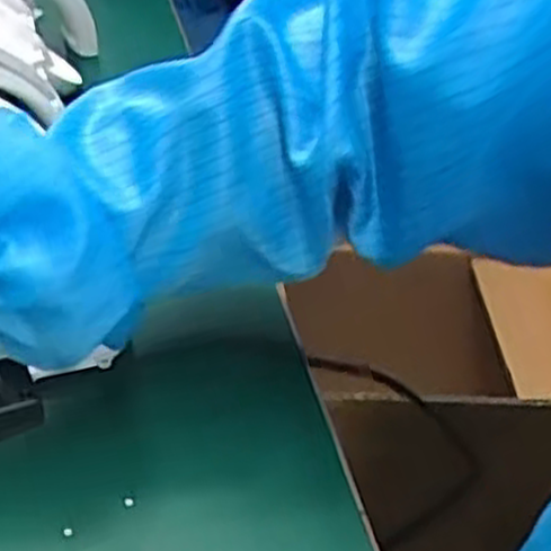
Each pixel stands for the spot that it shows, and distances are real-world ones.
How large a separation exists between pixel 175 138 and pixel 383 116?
78 mm

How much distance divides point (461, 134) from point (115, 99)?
12.5 centimetres

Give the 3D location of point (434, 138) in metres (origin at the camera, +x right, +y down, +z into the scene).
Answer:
(0.050, -0.043, 0.312)

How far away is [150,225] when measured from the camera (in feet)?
1.066

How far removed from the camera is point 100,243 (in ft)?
1.019

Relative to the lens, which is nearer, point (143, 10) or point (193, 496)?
point (193, 496)

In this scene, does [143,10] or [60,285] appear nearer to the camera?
[60,285]

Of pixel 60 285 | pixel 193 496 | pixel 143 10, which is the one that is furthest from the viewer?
pixel 143 10

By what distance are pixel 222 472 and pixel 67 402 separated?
76mm

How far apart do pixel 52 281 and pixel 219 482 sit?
0.131 meters

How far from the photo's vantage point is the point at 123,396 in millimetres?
398

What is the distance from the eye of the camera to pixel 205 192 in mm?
329

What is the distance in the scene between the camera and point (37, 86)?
52.0 cm

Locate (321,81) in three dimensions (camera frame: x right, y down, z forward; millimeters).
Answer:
(15, -68, 337)

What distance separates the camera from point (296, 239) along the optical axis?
1.164 ft

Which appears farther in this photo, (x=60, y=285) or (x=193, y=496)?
(x=193, y=496)

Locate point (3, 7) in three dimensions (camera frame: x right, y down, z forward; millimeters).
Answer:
(-166, -163, 555)

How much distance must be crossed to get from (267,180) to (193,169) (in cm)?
3.2

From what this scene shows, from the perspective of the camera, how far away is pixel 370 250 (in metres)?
0.360

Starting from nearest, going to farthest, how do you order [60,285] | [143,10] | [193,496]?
[60,285] → [193,496] → [143,10]

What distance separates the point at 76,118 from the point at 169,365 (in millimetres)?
122

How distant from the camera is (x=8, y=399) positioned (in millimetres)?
332

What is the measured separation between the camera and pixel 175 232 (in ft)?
1.087
